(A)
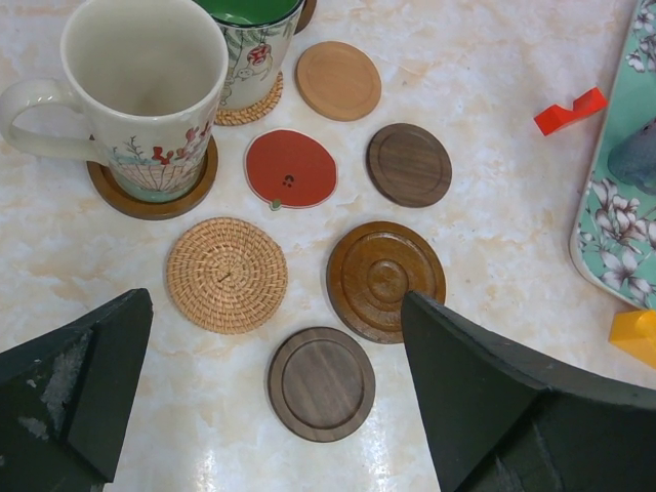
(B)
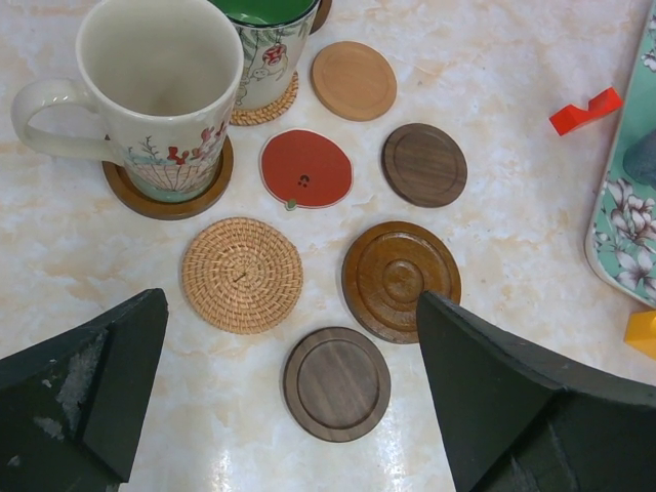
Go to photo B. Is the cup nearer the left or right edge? Left.
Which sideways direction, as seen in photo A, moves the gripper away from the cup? Right.
